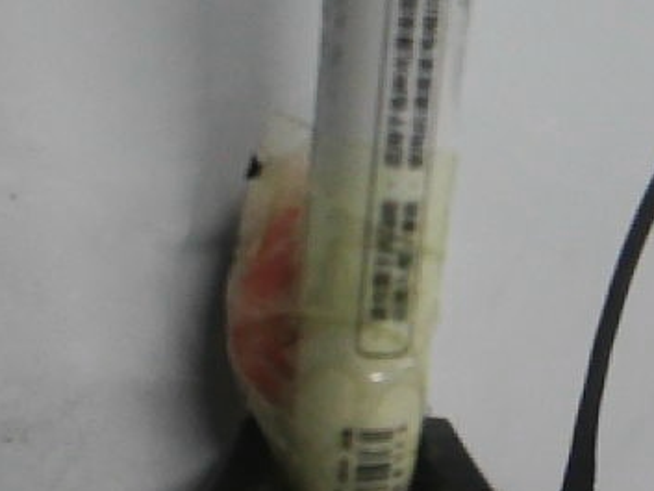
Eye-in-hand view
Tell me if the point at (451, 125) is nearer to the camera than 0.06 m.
No.

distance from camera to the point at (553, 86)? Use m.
0.120 m, roughly.

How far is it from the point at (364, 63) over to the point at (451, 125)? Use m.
approx 0.010 m

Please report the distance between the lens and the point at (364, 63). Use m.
I'd say 0.082 m.

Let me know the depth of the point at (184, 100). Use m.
Somewhere near 0.103 m.

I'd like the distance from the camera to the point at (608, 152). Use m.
Looks like 0.124 m.

